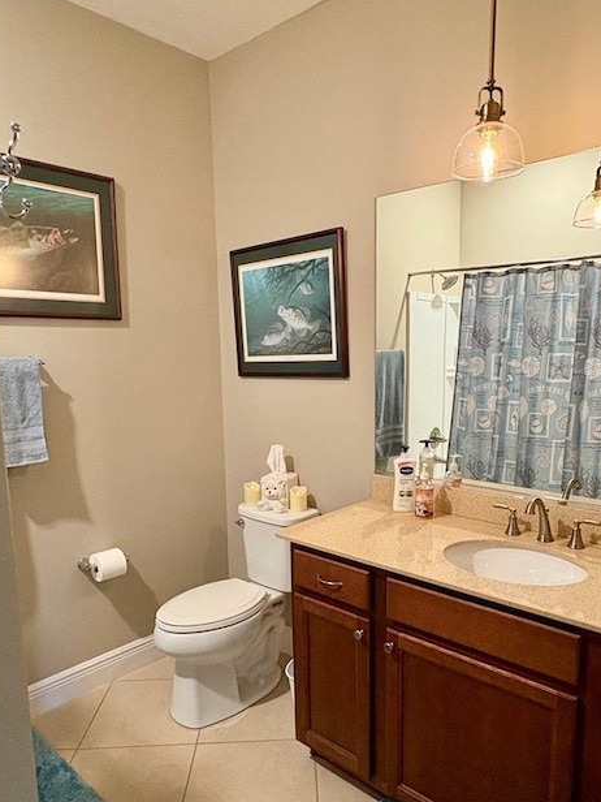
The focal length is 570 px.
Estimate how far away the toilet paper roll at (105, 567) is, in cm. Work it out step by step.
Edges: (89, 570), (127, 559)
Real size ≈ 16.6 cm
Size in pixels = √((127 - 89)² + (570 - 559)²) = 40 px
Depth = focal length · real size / size in pixels = 570 · 16.6 / 40 = 236.6 cm
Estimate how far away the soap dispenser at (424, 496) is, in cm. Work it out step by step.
Edges: (424, 468), (422, 518)
Real size ≈ 17.3 cm
Size in pixels = √((424 - 422)² + (518 - 468)²) = 50 px
Depth = focal length · real size / size in pixels = 570 · 17.3 / 50 = 197.2 cm
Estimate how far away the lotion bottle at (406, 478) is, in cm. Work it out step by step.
Edges: (406, 452), (403, 513)
Real size ≈ 21.9 cm
Size in pixels = √((406 - 403)² + (513 - 452)²) = 61 px
Depth = focal length · real size / size in pixels = 570 · 21.9 / 61 = 204.6 cm
